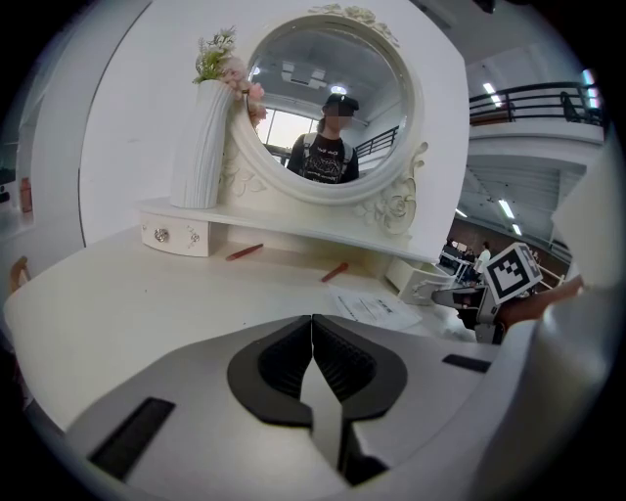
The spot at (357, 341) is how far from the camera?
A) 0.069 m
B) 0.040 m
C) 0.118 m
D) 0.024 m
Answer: A) 0.069 m
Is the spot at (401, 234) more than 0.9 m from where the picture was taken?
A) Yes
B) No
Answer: B) No
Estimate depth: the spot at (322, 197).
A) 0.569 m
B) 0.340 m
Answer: B) 0.340 m
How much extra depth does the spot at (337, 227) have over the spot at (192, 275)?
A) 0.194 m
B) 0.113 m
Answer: A) 0.194 m
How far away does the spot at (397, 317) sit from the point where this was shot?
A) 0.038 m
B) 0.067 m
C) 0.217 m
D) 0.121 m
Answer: C) 0.217 m
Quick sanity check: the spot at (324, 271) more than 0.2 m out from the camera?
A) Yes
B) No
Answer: A) Yes
